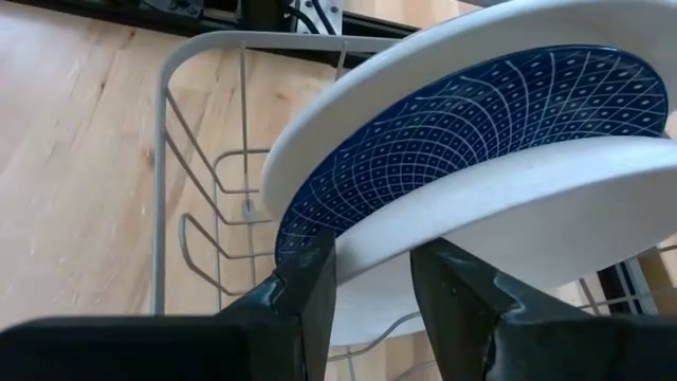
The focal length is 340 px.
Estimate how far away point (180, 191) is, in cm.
29.0
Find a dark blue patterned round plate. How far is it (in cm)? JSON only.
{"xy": [464, 116], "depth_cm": 12.9}
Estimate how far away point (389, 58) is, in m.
0.114
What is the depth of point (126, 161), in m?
0.291
